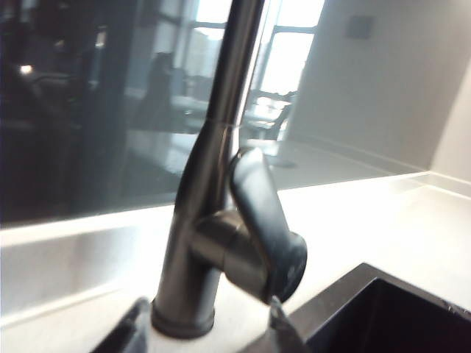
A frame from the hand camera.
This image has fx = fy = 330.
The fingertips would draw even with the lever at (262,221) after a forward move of 57mm.
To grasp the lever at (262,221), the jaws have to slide right.
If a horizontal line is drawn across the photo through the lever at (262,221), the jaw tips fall below it.
